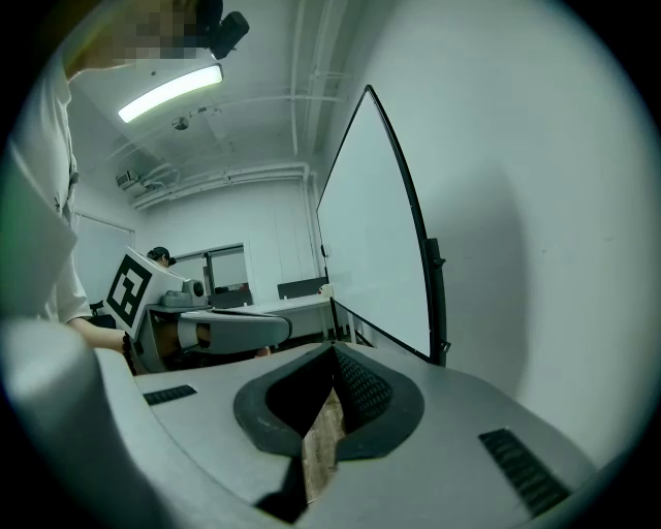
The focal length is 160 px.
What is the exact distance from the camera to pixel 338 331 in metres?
1.52

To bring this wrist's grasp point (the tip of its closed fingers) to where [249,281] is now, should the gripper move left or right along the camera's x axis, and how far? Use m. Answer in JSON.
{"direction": "left", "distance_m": 1.310}

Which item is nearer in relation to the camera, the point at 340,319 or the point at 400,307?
the point at 400,307

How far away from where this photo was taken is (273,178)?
233.1cm

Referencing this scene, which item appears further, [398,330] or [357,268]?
[357,268]

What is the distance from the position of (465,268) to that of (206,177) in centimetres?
325.7

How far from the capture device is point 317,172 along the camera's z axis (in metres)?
2.63

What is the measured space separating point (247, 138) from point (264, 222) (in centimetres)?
158.9

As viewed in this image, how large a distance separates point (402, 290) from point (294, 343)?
240.6 centimetres

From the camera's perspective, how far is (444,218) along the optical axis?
2.184 ft

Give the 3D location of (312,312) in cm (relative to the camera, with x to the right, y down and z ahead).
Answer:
(-31.6, 80.5, 247.7)

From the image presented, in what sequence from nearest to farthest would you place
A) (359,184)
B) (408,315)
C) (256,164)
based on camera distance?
(408,315) < (359,184) < (256,164)

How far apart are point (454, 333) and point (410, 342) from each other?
1.684 ft

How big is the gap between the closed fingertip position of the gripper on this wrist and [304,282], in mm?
2326

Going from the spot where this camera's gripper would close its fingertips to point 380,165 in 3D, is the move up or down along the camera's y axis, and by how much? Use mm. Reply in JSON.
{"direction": "up", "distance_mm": 353}

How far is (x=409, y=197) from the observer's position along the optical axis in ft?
1.12

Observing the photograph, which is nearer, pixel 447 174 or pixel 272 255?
pixel 447 174

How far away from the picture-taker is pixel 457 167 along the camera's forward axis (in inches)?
20.57

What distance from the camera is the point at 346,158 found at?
64.3cm

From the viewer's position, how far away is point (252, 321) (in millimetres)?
127

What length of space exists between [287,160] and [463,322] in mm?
2893

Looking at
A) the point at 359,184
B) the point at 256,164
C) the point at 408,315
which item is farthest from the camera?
the point at 256,164

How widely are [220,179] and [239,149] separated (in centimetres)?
75.7

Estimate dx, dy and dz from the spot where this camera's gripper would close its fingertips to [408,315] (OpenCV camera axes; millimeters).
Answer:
(231, 100, 311)

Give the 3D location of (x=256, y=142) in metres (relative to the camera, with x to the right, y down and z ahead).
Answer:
(-1.354, -2.192, 2.234)

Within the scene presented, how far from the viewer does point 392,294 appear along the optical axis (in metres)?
0.49

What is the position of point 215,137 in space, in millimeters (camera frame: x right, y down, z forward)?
(-1981, -2139, 1847)
